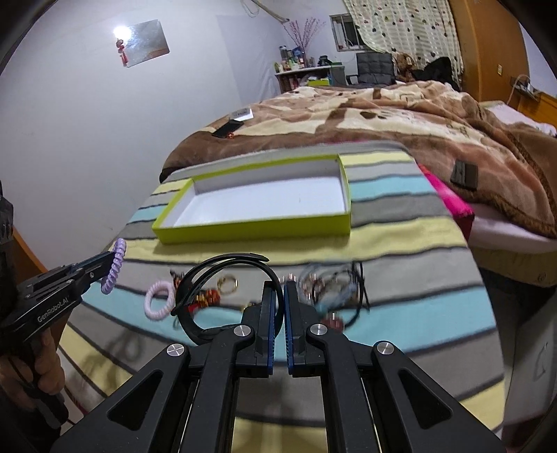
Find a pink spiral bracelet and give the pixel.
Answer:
[158,301]

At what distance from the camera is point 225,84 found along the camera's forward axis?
1630 millimetres

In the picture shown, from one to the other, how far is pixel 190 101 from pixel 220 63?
0.535 metres

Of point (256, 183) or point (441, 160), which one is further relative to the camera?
point (441, 160)

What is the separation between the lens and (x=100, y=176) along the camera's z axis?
1052mm

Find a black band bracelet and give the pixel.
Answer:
(195, 303)

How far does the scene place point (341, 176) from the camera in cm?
31.0

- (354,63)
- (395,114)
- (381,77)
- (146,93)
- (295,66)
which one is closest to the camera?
(395,114)

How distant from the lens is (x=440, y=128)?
1.821 feet

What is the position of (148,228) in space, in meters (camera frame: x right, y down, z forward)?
(-0.240, -0.010, 0.349)

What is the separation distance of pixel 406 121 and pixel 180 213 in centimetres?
80.6

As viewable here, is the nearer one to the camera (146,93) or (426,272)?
(426,272)

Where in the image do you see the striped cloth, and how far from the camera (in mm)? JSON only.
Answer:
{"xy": [400, 314], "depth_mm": 153}

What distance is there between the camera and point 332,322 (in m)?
0.156

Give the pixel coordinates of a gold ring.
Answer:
[228, 284]

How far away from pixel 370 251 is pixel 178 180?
461 mm

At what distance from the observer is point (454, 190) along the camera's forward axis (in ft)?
1.174

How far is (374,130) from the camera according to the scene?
62.1 centimetres

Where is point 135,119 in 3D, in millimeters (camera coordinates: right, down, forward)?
(-1014, -819, 1124)

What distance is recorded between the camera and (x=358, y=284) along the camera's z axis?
0.567ft

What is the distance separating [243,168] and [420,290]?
32.3 centimetres
